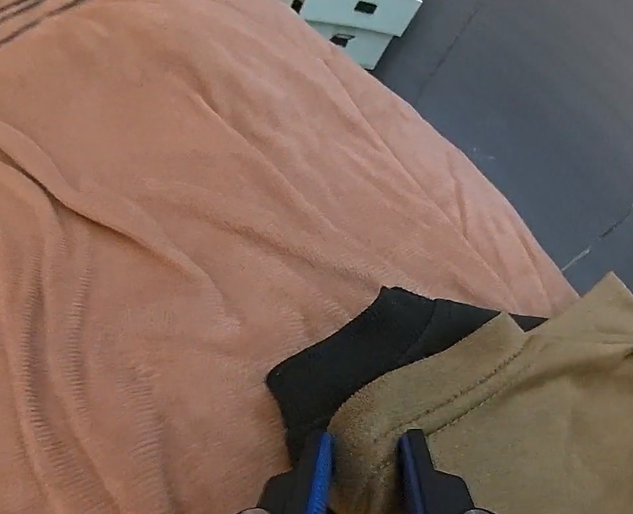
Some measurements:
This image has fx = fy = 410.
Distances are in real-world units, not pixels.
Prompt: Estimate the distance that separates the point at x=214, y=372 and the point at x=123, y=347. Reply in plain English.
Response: Just about 0.035 m.

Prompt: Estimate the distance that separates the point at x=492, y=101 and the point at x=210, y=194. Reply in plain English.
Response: Just about 1.138 m.

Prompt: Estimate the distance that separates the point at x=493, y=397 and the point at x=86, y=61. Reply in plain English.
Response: Just about 0.273 m.

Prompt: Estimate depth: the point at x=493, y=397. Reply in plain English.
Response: It's 0.132 m away.

